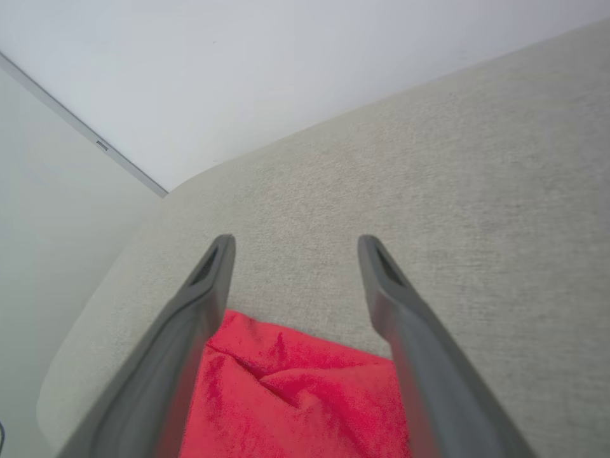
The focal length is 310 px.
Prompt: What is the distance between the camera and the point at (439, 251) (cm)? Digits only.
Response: 20.4

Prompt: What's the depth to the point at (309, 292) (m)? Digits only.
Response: 0.244

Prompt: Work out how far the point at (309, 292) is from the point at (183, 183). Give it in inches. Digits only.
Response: 20.4

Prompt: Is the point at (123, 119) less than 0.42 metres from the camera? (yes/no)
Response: no

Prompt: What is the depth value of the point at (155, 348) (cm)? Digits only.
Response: 6.5

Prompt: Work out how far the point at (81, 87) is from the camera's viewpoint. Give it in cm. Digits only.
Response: 81.5

